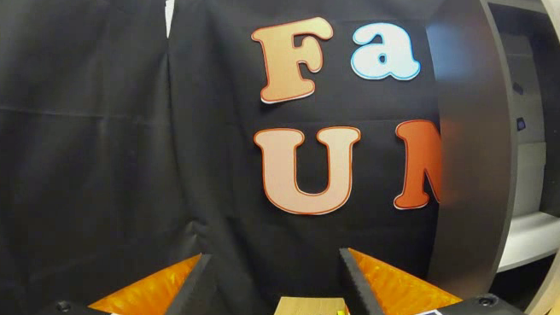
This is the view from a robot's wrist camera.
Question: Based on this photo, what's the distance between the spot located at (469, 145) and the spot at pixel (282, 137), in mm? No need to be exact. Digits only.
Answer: 567

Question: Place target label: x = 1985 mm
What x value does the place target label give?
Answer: The label gives an x value of 1985 mm.

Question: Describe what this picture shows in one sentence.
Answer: Several colourful letter cutouts lie against a dark, creased cloth, with a dark panel and pale shelf-like surfaces to the right and a gripper's orange-tipped fingers at the bottom.

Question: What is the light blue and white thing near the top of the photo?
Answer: It is a cutout of the lowercase letter "a".

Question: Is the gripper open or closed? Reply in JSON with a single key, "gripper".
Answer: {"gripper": "open"}

